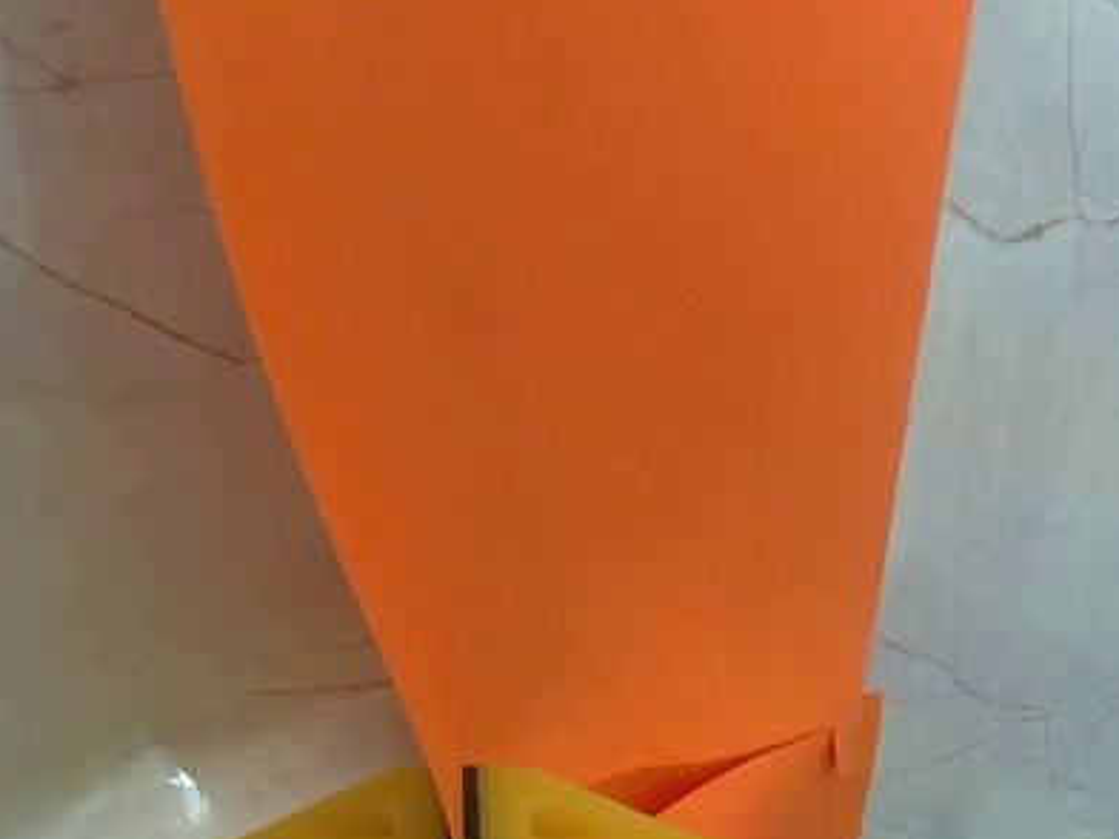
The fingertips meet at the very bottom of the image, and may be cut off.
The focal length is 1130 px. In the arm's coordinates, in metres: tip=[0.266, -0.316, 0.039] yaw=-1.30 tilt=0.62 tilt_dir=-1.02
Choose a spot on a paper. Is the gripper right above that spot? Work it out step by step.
Paper: at (566, 38)
Going straight down, the gripper lands at: (342, 714)
Gap right in the picture ≈ 0.022 m
Gap up in the picture ≈ 0.063 m
Picture right, in the arm's axes = (cos(yaw), sin(yaw)) = (cos(-1.30), sin(-1.30)) = (0.267, -0.964)
Picture up, in the arm's axes = (-sin(yaw), cos(yaw)) = (0.964, 0.267)
Move = gap right × picture right + gap up × picture up = 0.022 × (0.267, -0.964) + 0.063 × (0.964, 0.267) = (0.067, -0.004) m
New position = tip + move = (0.266, -0.316) + (0.067, -0.004) = (0.333, -0.320) m
Length of the move = √(0.067² + (-0.004)²) = 0.067 m
Lined up (within 0.02 m)? 0.067 ≥ 0.02, so no
